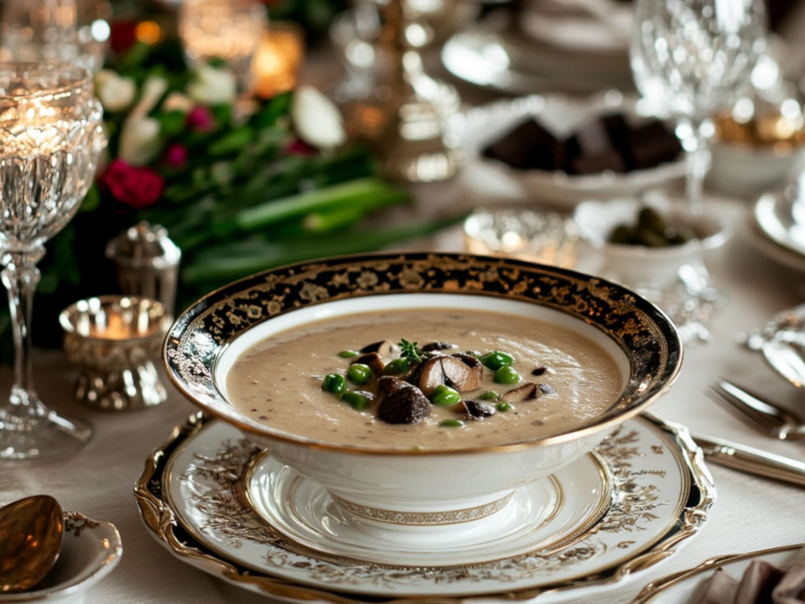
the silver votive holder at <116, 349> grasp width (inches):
2.1
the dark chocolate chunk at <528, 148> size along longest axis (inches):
2.3
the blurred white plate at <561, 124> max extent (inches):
6.8
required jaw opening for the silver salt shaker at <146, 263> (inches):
1.6
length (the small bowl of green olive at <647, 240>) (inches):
3.5
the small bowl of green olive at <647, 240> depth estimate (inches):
38.5
